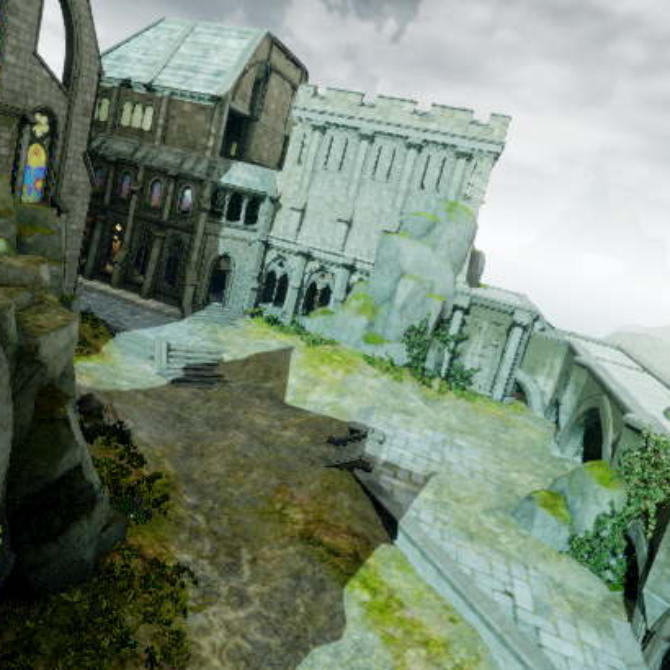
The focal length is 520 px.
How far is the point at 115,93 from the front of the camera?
34.9 meters

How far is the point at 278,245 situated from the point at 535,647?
89.2 feet

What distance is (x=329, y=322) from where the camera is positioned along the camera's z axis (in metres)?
35.3

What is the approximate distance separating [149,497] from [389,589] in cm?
792

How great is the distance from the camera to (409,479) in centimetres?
2190

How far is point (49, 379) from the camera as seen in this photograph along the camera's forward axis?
1155 centimetres

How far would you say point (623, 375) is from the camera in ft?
92.8

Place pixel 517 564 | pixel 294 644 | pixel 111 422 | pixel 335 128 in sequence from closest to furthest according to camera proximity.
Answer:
pixel 294 644 → pixel 517 564 → pixel 111 422 → pixel 335 128

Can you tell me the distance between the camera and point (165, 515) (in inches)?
677

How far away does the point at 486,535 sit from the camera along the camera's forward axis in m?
19.7

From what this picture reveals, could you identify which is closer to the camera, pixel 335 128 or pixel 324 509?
pixel 324 509

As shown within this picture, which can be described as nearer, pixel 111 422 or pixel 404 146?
pixel 111 422

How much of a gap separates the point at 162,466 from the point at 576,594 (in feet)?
46.2

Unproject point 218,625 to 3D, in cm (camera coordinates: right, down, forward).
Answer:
(-310, 732, 1410)

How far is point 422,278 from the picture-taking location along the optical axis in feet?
109

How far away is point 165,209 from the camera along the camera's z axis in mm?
34290

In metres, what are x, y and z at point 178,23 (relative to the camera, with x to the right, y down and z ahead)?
(-12.07, -24.21, 36.85)

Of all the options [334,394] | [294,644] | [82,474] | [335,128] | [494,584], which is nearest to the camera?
[82,474]

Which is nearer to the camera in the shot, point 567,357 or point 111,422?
point 111,422

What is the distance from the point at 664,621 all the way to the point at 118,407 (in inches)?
740

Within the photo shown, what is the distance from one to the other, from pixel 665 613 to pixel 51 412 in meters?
16.0

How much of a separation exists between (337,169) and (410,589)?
26164 mm

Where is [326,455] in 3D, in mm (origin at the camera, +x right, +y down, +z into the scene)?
(-547, 5074, 23716)
